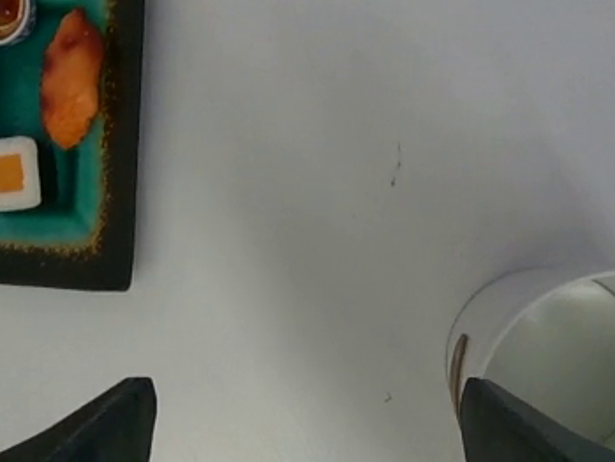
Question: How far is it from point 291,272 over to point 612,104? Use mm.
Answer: That's roughly 197 mm.

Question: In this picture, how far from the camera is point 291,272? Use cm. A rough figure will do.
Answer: It's 40 cm away.

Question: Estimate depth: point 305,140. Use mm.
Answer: About 400 mm.

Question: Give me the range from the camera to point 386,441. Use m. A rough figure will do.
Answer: It's roughly 0.38 m from the lens.

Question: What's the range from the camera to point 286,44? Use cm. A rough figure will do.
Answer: Approximately 40 cm.

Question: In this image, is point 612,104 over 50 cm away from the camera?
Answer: no

